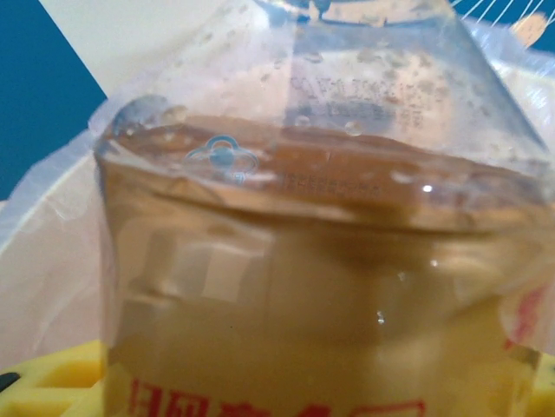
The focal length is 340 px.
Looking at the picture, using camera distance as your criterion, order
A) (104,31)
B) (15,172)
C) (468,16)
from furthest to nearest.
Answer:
(15,172), (468,16), (104,31)

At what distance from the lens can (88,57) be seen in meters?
0.219

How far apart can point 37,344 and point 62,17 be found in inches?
7.00

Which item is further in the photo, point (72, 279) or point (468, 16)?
point (468, 16)

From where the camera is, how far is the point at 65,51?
8.39 inches

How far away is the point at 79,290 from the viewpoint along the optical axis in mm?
143

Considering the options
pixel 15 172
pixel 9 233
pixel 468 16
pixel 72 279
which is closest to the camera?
pixel 9 233

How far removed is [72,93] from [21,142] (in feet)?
0.247

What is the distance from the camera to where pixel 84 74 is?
0.229 meters

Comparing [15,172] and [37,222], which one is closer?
[37,222]

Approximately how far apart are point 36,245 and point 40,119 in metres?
0.183

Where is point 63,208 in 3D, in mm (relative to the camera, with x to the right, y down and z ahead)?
(-79, 0, 125)

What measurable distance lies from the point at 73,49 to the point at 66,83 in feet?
0.097

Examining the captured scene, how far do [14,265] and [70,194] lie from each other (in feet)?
0.098

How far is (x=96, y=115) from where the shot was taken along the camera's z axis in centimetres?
25.9

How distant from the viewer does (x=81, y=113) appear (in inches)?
10.12

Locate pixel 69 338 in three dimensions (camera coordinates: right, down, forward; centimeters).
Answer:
(-8.8, 5.5, 14.3)

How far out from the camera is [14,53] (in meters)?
0.209

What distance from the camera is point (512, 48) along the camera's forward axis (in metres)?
0.264

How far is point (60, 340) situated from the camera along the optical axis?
5.47 inches

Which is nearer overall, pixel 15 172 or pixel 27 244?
pixel 27 244

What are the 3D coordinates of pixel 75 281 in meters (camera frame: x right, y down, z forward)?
(-0.084, 0.031, 0.140)

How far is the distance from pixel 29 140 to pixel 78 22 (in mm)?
123
